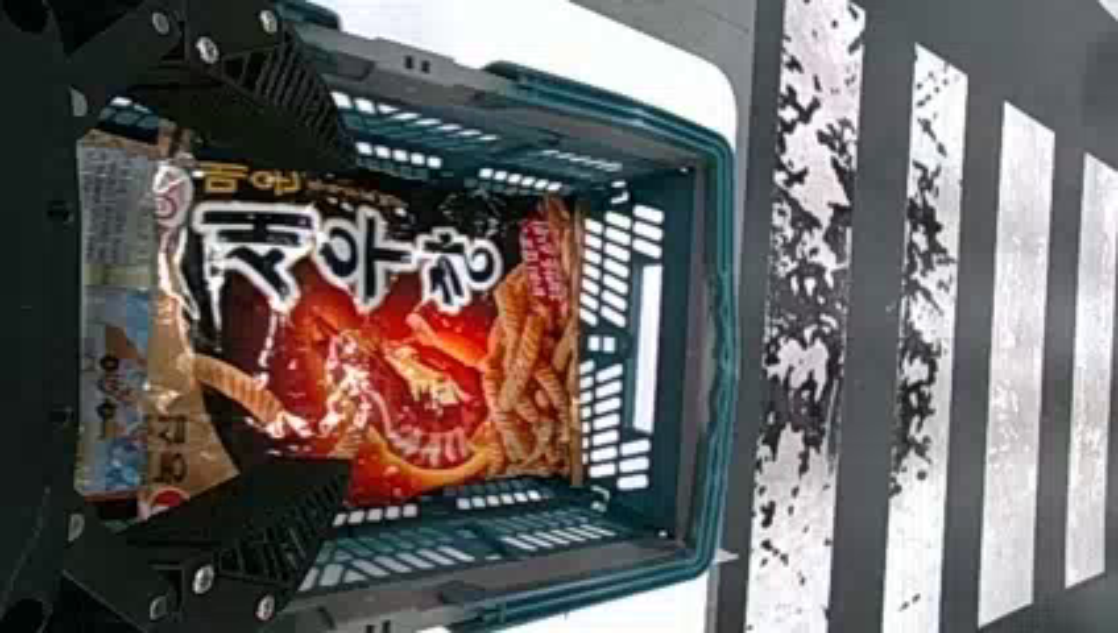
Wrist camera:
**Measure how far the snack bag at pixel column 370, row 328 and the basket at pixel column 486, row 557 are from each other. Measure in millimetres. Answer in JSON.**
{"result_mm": 113}

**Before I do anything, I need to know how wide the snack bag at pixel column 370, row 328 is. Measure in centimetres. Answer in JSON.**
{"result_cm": 19.3}

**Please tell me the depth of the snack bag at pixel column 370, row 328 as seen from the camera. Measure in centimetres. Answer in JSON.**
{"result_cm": 26.0}

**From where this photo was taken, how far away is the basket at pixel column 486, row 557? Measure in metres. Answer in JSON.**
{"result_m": 0.245}

